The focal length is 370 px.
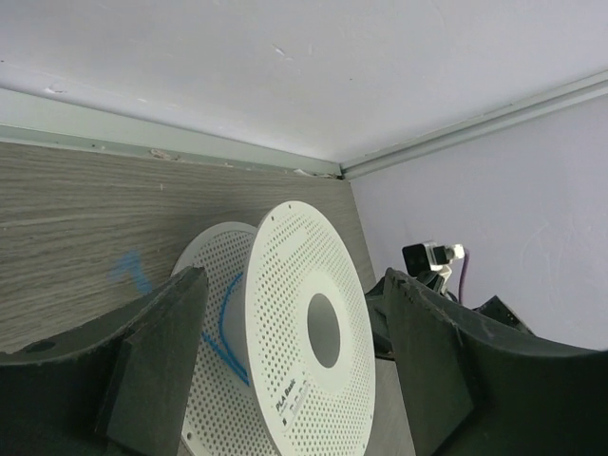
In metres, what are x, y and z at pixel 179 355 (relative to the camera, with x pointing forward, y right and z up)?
(0.112, -0.038, -0.038)

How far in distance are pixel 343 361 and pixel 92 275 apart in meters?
0.18

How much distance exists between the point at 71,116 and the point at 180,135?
3.61 inches

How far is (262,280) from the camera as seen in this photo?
0.22 meters

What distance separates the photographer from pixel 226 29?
0.21 m

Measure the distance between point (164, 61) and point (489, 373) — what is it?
231mm

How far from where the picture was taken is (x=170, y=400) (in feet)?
0.35

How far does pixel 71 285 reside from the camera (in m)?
0.18

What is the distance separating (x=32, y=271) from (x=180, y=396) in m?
0.11

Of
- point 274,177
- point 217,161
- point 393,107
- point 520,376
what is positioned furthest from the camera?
point 393,107

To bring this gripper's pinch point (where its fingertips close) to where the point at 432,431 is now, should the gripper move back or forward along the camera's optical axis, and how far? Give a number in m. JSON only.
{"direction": "back", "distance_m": 0.052}

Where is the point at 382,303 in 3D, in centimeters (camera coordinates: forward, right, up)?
(38.3, 7.9, -7.5)

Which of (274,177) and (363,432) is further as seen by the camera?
(274,177)

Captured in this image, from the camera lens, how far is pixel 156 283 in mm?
232

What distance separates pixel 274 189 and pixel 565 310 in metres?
0.51

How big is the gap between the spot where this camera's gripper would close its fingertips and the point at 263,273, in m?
0.07

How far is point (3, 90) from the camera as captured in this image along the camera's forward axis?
0.19 metres

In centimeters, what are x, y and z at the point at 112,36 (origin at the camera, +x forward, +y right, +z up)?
(18.8, -9.8, 9.8)

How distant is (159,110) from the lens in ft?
0.91

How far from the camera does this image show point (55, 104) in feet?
0.70

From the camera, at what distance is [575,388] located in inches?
1.96

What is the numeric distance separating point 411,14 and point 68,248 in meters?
0.25

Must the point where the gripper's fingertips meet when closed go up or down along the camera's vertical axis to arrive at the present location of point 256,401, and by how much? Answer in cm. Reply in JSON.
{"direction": "down", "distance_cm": 6.8}

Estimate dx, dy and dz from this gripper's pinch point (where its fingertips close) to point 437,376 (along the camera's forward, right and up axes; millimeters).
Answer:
(-56, 37, -19)

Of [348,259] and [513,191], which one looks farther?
[513,191]

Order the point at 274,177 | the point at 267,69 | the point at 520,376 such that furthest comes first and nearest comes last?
the point at 274,177 > the point at 267,69 > the point at 520,376

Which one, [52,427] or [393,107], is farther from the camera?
[393,107]
